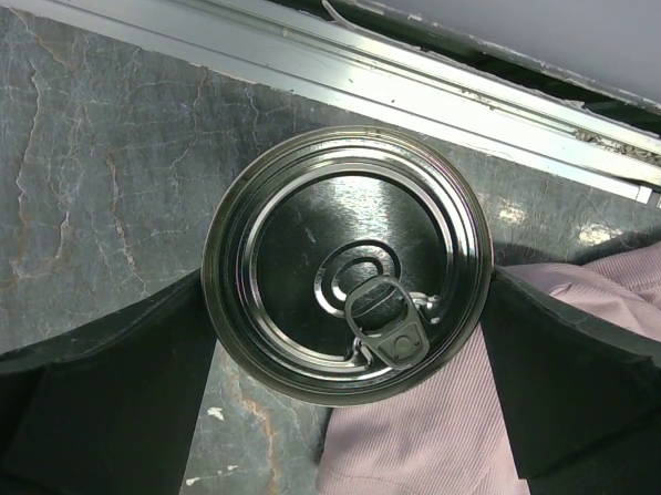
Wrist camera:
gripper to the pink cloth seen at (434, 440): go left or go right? right
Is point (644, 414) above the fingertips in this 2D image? no
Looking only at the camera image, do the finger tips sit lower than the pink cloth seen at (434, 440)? no
